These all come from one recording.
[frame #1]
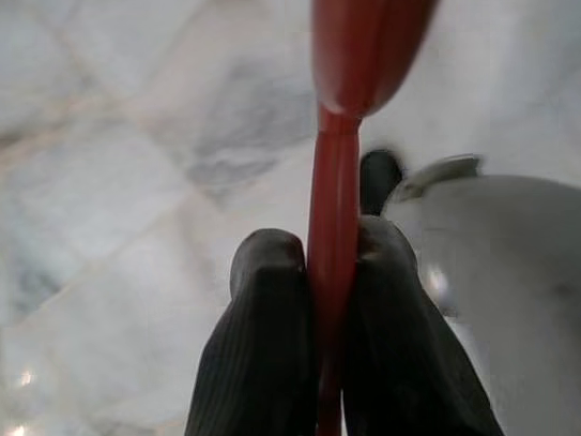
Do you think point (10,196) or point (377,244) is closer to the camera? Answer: Point (377,244).
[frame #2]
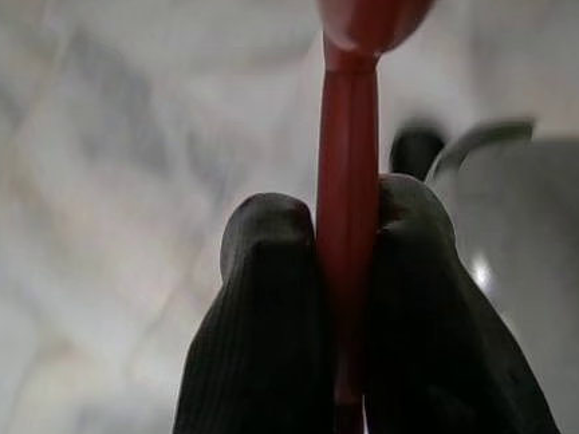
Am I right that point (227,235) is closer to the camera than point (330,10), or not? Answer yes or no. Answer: No.
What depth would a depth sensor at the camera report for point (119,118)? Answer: 622 mm.
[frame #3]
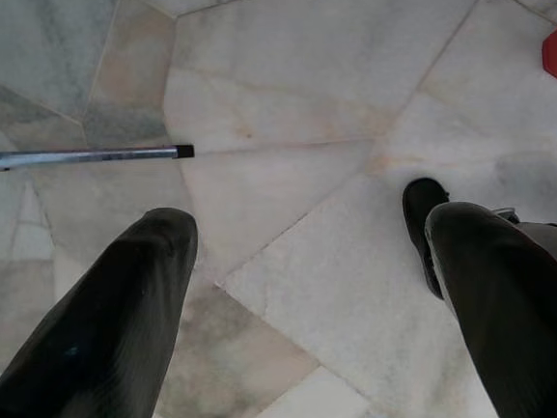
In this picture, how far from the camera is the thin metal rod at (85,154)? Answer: 562 mm.
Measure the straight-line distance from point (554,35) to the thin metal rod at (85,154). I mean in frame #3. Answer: 677 mm.
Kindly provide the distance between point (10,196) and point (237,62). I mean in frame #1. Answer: 451 mm.
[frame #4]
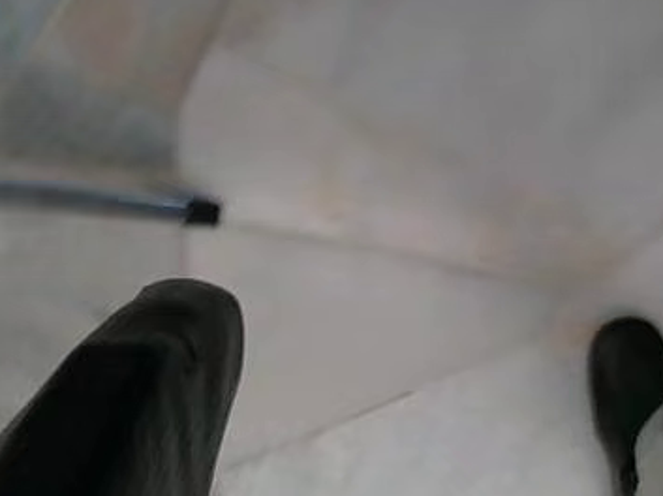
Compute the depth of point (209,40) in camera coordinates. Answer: 679 mm.
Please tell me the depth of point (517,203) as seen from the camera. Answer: 618 mm.
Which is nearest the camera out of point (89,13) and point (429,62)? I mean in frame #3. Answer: Point (429,62).
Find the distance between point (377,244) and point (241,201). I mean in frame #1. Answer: 589 mm.
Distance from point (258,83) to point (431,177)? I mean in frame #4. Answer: 170 mm.
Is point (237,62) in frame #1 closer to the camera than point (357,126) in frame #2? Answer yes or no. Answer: No.
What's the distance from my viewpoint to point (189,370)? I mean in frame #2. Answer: 64 mm.
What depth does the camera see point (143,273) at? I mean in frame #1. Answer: 706 mm.
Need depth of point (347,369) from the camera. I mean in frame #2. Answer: 75 mm.
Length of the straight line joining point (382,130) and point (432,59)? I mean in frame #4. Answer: 73 mm.
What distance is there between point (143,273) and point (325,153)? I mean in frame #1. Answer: 687 mm.
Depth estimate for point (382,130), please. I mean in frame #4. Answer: 644 mm.
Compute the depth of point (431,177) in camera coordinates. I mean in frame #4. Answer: 635 mm.
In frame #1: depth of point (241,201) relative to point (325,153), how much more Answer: 586 mm.
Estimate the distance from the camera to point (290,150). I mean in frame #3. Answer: 651 mm.
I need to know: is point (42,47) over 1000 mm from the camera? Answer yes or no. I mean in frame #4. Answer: No.
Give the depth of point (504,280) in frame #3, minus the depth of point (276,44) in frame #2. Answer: -508 mm.
